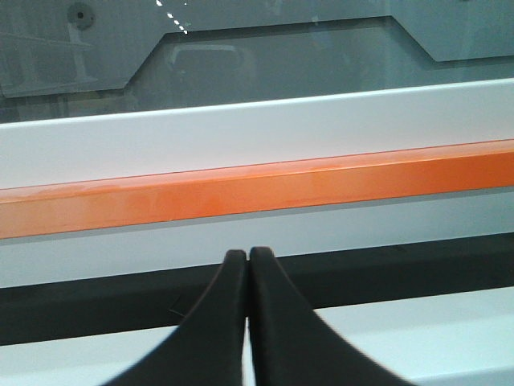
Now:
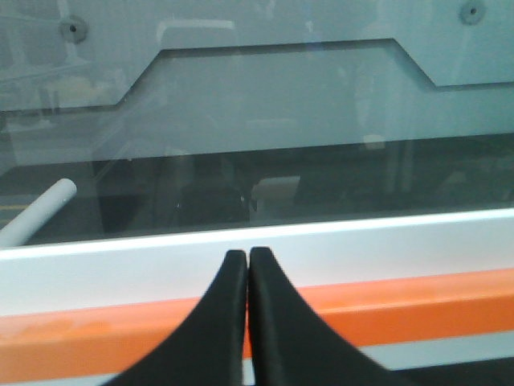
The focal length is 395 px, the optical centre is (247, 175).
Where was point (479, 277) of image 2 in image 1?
[467, 146]
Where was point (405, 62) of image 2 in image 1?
[404, 39]
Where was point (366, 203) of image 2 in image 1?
hidden
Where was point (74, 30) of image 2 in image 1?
[81, 16]
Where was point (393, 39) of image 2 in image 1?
[391, 17]
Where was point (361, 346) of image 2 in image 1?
[354, 205]
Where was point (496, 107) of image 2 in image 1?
hidden
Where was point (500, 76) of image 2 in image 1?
[499, 51]
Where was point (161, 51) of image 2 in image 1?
[165, 34]
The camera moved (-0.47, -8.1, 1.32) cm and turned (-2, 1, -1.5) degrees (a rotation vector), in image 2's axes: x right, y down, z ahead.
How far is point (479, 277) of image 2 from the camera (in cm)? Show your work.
In image 1: (467, 146)
Lens distortion: small
Without the rotation = (467, 146) rotated by (2, -1, 1.5) degrees = (460, 138)
Disparity in y = 138 - 277 = -139 px
Pixels from centre = 138 - 175 = -37 px
Depth = (focal length * move down - pixels from centre * move ahead) / disparity = (395 * (-8.1) - (-37) * 1.32) / (-139) = (-3199.5 - (-48.84)) / (-139) = -3150.66 / (-139) = 22.7 cm
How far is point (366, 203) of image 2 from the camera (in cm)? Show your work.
In image 1: hidden, so can't triangulate
Depth ~ 63.4 cm
